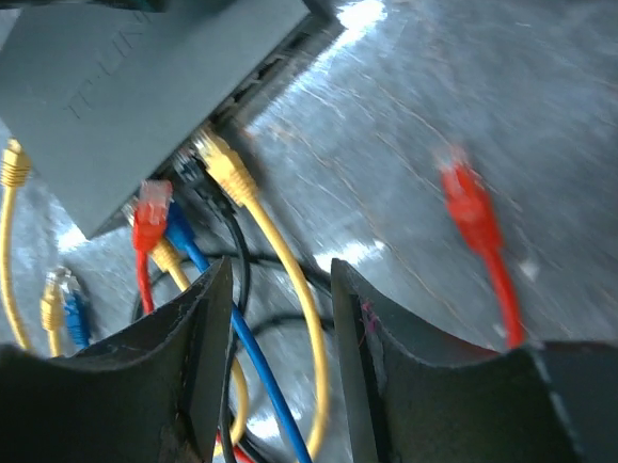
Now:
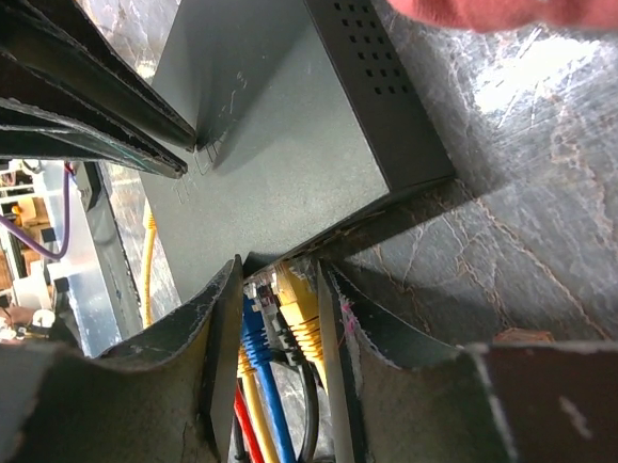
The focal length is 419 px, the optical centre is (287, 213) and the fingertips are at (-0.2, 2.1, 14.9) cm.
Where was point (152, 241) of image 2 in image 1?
[12, 201]
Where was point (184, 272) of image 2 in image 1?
[79, 212]
